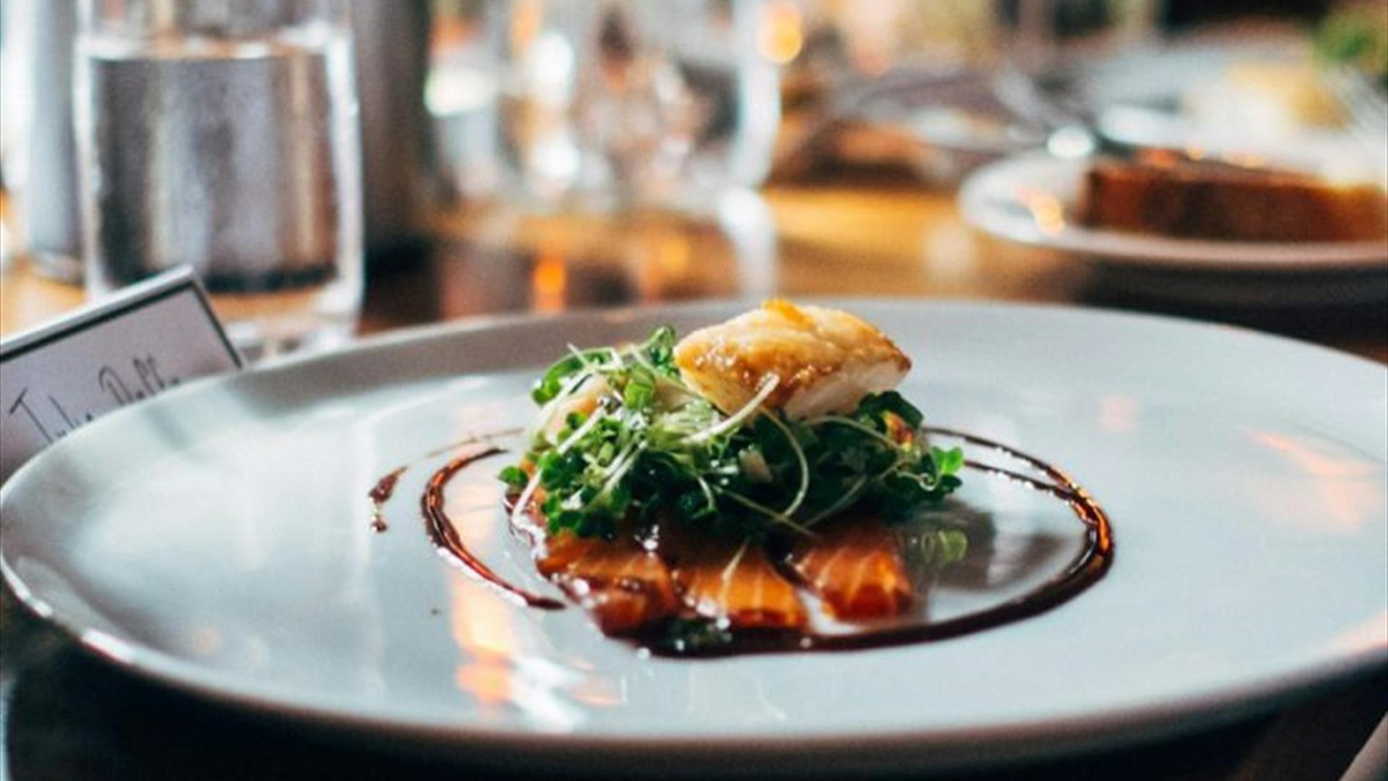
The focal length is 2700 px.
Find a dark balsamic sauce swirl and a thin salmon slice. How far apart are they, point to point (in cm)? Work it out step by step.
Dark balsamic sauce swirl: at (798, 638), depth ≈ 48.1 cm
Thin salmon slice: at (730, 581), depth ≈ 50.6 cm
Gap in the image plane ≈ 1.4 cm
Depth gap = 50.6 - 48.1 = 2.5 cm
Distance = sqrt(gap in the image plane^2 + depth gap^2) = sqrt(1.4^2 + 2.5^2) = 2.9 cm
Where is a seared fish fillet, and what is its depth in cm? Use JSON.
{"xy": [791, 357], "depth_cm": 55.1}
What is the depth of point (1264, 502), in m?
0.55
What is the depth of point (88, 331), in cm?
60.7
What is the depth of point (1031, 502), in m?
0.56
